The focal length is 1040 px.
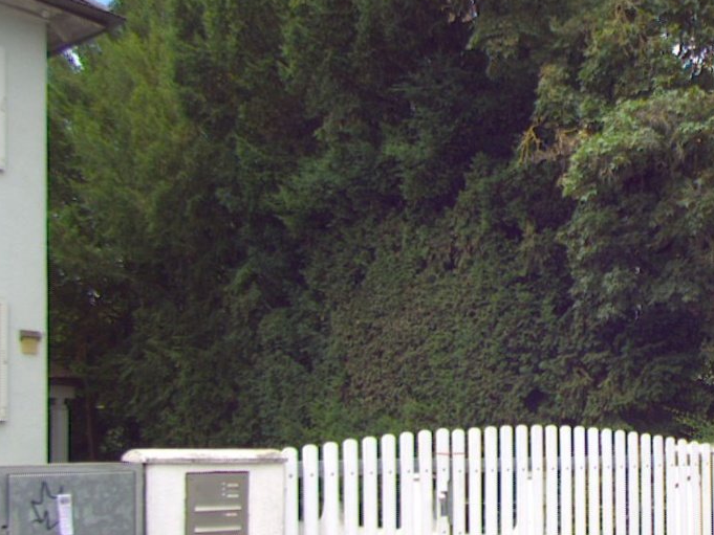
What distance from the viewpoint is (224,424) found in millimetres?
17502

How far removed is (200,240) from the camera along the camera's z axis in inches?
697

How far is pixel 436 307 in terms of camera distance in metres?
11.7

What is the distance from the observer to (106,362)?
1948 centimetres

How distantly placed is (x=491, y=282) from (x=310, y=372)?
4.53m

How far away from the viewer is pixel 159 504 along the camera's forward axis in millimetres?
5688

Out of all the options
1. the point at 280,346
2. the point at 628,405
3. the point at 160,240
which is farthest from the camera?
the point at 160,240

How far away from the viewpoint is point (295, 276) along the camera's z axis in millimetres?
15742

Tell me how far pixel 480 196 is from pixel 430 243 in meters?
1.07

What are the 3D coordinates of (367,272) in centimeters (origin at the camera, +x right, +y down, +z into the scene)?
(15, 6, 1303)

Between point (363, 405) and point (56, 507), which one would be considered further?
point (363, 405)

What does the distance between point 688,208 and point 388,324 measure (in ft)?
16.9

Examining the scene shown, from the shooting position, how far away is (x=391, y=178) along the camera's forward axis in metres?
12.4

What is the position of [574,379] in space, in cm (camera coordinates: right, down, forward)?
(215, 105, 1008)

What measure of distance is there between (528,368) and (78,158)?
39.0 ft

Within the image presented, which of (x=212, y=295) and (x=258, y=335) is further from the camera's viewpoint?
(x=212, y=295)

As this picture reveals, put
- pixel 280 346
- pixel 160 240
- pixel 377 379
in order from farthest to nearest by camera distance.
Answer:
pixel 160 240 > pixel 280 346 > pixel 377 379

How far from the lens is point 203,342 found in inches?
710

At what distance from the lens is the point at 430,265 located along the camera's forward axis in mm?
11874

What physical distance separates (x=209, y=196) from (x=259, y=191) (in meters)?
2.38

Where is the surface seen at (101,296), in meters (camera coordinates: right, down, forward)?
(-4.97, 0.63, 21.77)

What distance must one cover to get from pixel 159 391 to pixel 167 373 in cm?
31

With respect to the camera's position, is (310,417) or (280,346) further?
(280,346)
